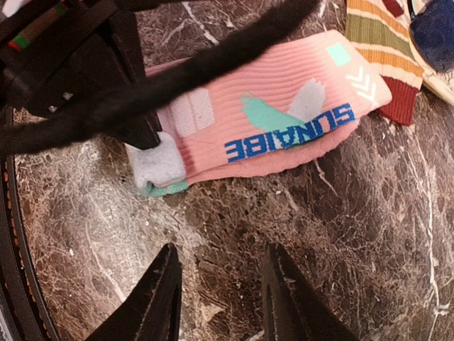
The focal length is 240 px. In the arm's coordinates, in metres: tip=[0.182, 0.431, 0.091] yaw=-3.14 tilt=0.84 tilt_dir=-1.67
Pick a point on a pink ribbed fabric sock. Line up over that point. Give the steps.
Pink ribbed fabric sock: at (272, 116)
Spot straight below the gripper: (210, 243)
Offset right in the picture ≈ 0.038 m
Offset up in the picture ≈ 0.082 m
Picture right, in the arm's axes = (cos(yaw), sin(yaw)) = (cos(-3.14), sin(-3.14)) = (-1.000, -0.002)
Picture up, in the arm's axes = (-sin(yaw), cos(yaw)) = (0.002, -1.000)
Move = offset right × picture right + offset up × picture up = 0.038 × (-1.000, -0.002) + 0.082 × (0.002, -1.000) = (-0.038, -0.082) m
New position = tip + move = (0.182, 0.431) + (-0.038, -0.082) = (0.144, 0.349) m
Length of the move = √((-0.038)² + (-0.082)²) = 0.090 m
Lined up before the move (within 0.02 m)? 0.090 ≥ 0.02, so no
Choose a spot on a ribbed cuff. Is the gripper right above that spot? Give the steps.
Ribbed cuff: at (399, 110)
Spot straight below the gripper: (210, 243)
Offset right in the picture ≈ 0.172 m
Offset up in the picture ≈ 0.108 m
Picture right, in the arm's axes = (cos(yaw), sin(yaw)) = (cos(-3.14), sin(-3.14)) = (-1.000, -0.002)
Picture up, in the arm's axes = (-sin(yaw), cos(yaw)) = (0.002, -1.000)
Move = offset right × picture right + offset up × picture up = 0.172 × (-1.000, -0.002) + 0.108 × (0.002, -1.000) = (-0.172, -0.108) m
New position = tip + move = (0.182, 0.431) + (-0.172, -0.108) = (0.010, 0.323) m
Length of the move = √((-0.172)² + (-0.108)²) = 0.203 m
Lined up (within 0.02 m)? 0.203 ≥ 0.02, so no
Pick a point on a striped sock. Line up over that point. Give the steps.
Striped sock: at (377, 35)
Spot straight below the gripper: (210, 243)
Offset right in the picture ≈ 0.156 m
Offset up in the picture ≈ 0.182 m
Picture right, in the arm's axes = (cos(yaw), sin(yaw)) = (cos(-3.14), sin(-3.14)) = (-1.000, -0.002)
Picture up, in the arm's axes = (-sin(yaw), cos(yaw)) = (0.002, -1.000)
Move = offset right × picture right + offset up × picture up = 0.156 × (-1.000, -0.002) + 0.182 × (0.002, -1.000) = (-0.156, -0.182) m
New position = tip + move = (0.182, 0.431) + (-0.156, -0.182) = (0.026, 0.249) m
Length of the move = √((-0.156)² + (-0.182)²) = 0.240 m
Lined up before the move (within 0.02 m)? 0.240 ≥ 0.02, so no
